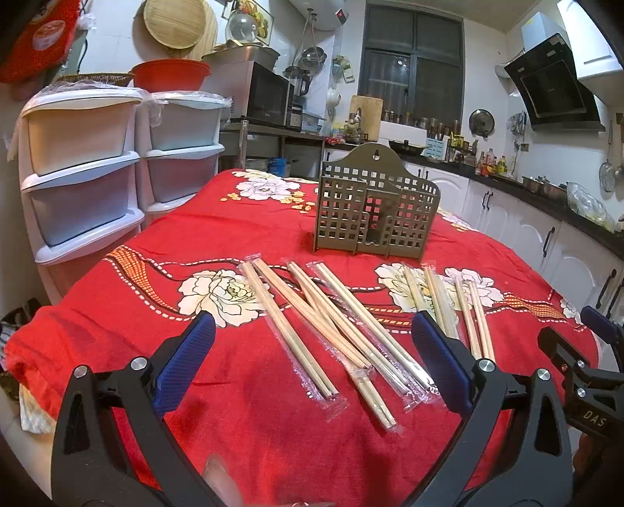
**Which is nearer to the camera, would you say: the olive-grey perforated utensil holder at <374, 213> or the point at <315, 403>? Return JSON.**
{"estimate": "point at <315, 403>"}

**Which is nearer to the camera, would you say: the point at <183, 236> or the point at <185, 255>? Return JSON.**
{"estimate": "point at <185, 255>"}

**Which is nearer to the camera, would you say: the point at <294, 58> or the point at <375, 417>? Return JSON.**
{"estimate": "point at <375, 417>"}

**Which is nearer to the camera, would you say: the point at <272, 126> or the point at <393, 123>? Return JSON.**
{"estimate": "point at <272, 126>"}

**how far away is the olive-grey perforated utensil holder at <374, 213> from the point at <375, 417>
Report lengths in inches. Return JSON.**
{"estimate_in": 10.5}

